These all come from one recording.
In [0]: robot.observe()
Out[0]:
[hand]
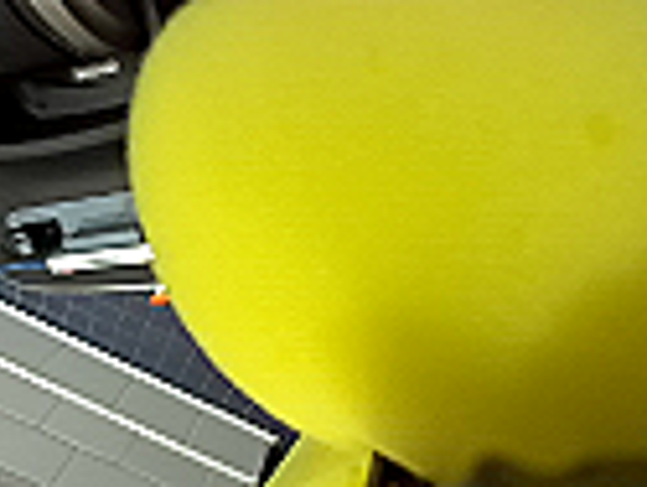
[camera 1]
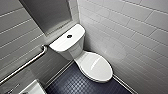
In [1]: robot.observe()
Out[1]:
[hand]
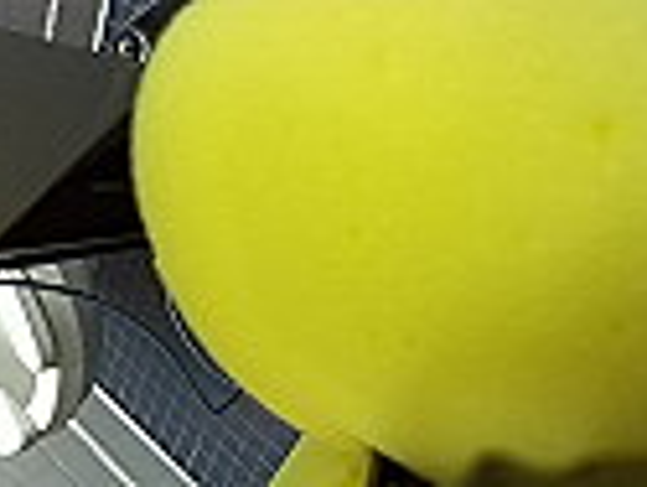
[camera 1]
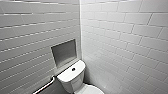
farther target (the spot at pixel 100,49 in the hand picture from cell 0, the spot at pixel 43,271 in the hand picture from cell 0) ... The spot at pixel 43,271 in the hand picture from cell 0.
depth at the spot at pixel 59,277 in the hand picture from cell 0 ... 16.2 inches.
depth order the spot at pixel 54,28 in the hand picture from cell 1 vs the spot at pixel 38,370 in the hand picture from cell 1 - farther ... The spot at pixel 54,28 in the hand picture from cell 1.
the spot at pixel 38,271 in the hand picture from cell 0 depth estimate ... 16.3 inches.
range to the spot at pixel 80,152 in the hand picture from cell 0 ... 14.2 inches.
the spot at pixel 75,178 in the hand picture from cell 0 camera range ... 14.6 inches.
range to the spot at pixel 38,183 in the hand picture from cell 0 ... 15.0 inches.
